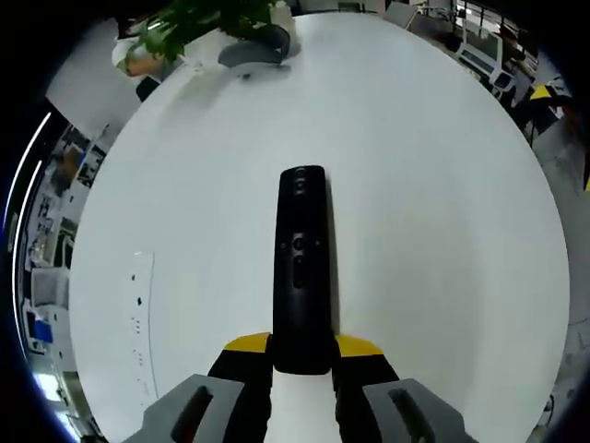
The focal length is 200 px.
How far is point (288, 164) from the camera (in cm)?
18.0
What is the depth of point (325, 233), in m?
0.14
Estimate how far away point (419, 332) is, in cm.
11.7
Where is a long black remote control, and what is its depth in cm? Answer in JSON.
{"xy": [304, 341], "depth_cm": 10.4}
